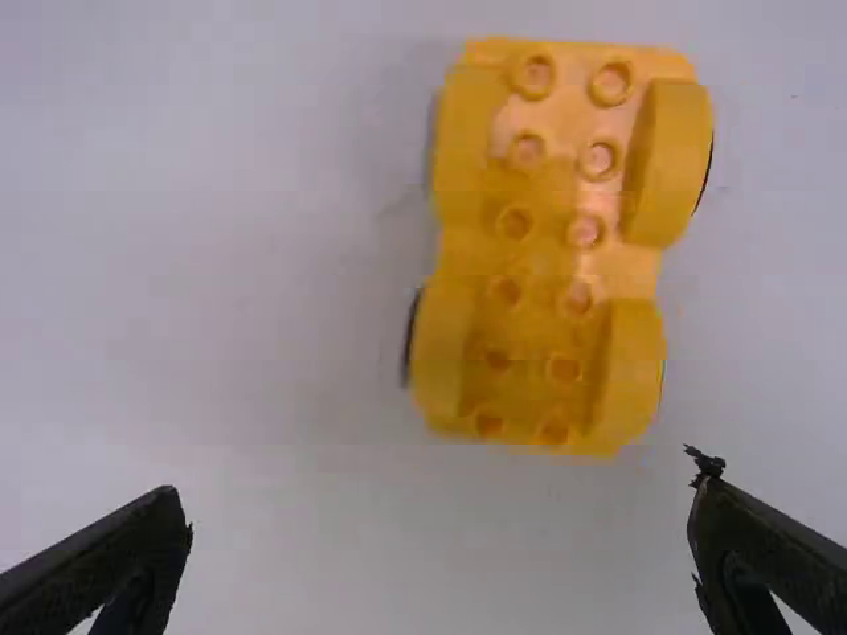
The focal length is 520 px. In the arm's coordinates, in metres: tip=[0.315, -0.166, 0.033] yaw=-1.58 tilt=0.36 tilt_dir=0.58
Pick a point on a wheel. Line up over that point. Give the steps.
Wheel: at (668, 159)
Where the gripper would land: (463, 445)
Gap right in the picture ≈ 0.042 m
Gap up in the picture ≈ 0.065 m
Picture right, in the arm's axes = (cos(yaw), sin(yaw)) = (cos(-1.58), sin(-1.58)) = (-0.009, -1.000)
Picture up, in the arm's axes = (-sin(yaw), cos(yaw)) = (1.000, -0.009)
Move = gap right × picture right + gap up × picture up = 0.042 × (-0.009, -1.000) + 0.065 × (1.000, -0.009) = (0.065, -0.043) m
New position = tip + move = (0.315, -0.166) + (0.065, -0.043) = (0.380, -0.209) m
Distance to move = √(0.065² + (-0.043)²) = 0.078 m
Lined up before the move (within 0.02 m)? 0.078 ≥ 0.02, so no
